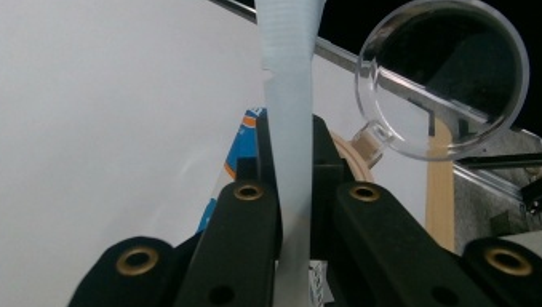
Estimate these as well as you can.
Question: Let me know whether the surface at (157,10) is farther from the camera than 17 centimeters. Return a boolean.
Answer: True

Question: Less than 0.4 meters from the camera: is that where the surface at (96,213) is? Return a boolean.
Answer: True

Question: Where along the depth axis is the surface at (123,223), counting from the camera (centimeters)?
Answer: Around 23.1 centimeters

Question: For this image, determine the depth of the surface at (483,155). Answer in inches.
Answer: Around 56.5 inches

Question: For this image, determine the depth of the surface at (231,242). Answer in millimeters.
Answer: Around 64 millimeters

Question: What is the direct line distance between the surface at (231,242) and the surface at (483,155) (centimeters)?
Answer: Around 162.9 centimeters

